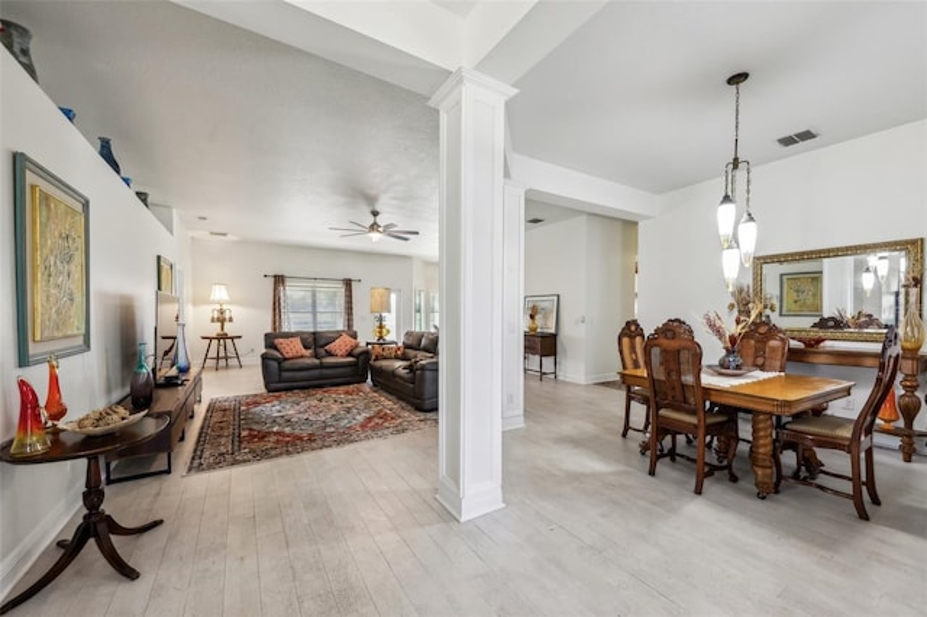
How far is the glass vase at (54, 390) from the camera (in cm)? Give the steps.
Edges: (48, 359), (60, 421)
Real size ≈ 28.7 cm
Size in pixels = √((60 − 48)² + (421 − 359)²) = 63 px
Focal length ≈ 390 px
Depth = focal length × real size ÷ size in pixels = 390 × 28.7 ÷ 63 = 177.7 cm
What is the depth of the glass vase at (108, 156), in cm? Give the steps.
Edges: (103, 136), (117, 175)
Real size ≈ 32.9 cm
Size in pixels = √((117 − 103)² + (175 − 136)²) = 41 px
Depth = focal length × real size ÷ size in pixels = 390 × 32.9 ÷ 41 = 313.0 cm
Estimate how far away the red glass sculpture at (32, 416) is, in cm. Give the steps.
Edges: (24, 378), (17, 455)
Real size ≈ 31.5 cm
Size in pixels = √((24 − 17)² + (455 − 378)²) = 77 px
Depth = focal length × real size ÷ size in pixels = 390 × 31.5 ÷ 77 = 159.5 cm
